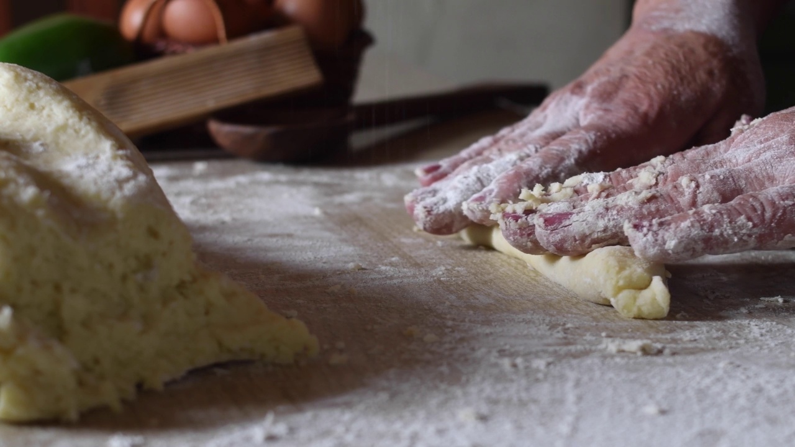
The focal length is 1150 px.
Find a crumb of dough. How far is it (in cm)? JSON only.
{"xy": [632, 347], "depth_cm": 44.6}
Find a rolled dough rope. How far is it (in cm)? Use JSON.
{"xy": [594, 274], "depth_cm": 48.2}
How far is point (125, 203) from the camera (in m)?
0.424
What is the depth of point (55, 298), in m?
0.411
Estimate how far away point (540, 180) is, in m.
0.545
